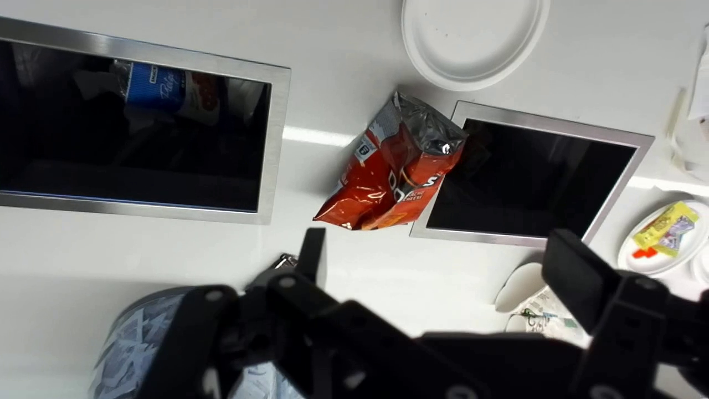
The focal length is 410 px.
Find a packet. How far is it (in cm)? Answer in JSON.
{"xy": [410, 148], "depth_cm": 37.9}
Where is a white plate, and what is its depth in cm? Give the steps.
Position in the image: (471, 37)
Edge pixels: (405, 45), (534, 45)
Span in the image = 534 − 405 = 129 px
Physical span ≈ 13.5 cm
Distance = focal length × physical span / span in the image = 410 × 13.5 / 129 = 42.9 cm
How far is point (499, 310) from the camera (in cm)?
62.5
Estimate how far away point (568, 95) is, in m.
0.473
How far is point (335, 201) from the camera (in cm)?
43.7
